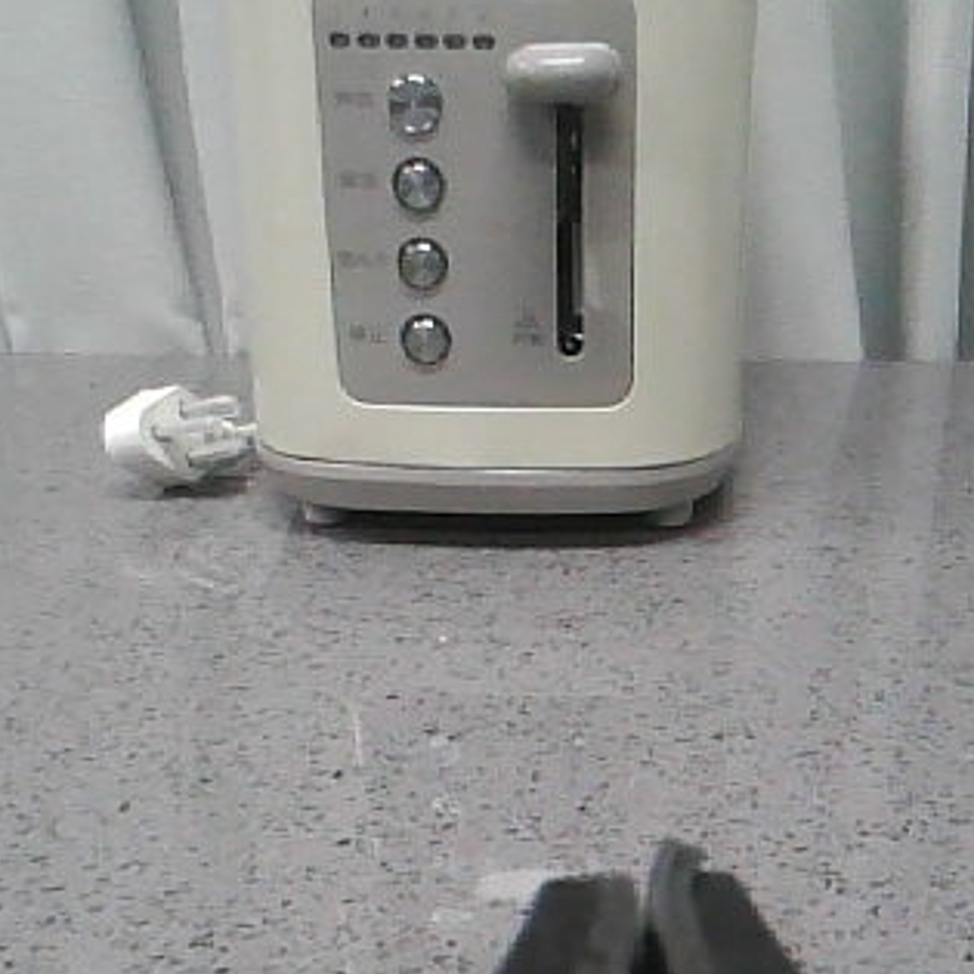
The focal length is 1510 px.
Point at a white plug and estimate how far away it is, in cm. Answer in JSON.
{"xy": [174, 434], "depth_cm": 48.3}
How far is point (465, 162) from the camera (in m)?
0.403
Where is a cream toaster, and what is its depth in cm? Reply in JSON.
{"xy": [490, 230], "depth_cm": 41.0}
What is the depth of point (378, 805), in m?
0.312
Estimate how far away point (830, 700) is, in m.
0.360
